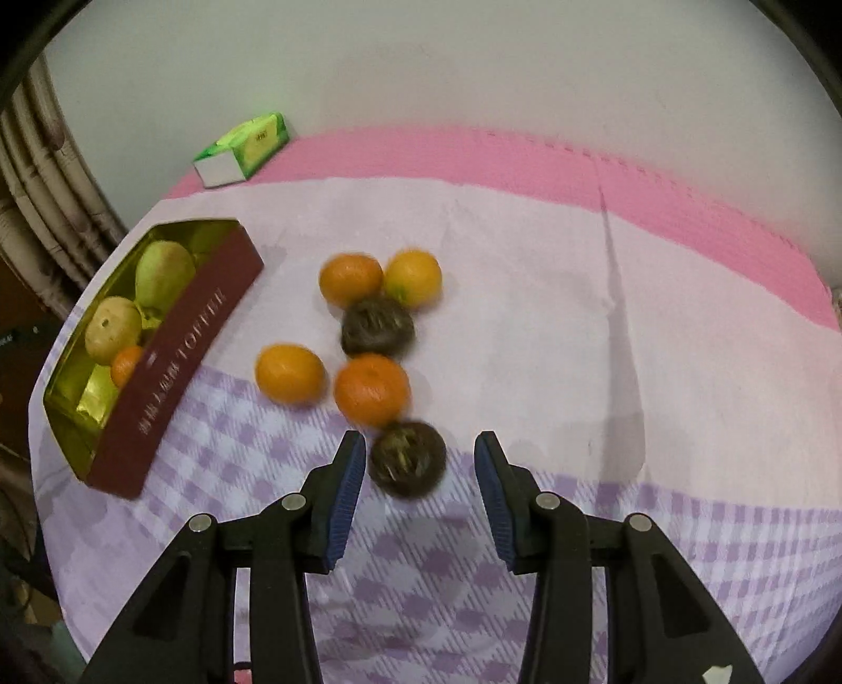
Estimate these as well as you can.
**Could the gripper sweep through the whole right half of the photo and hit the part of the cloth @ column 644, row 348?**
Yes

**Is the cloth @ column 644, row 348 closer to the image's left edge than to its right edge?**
No

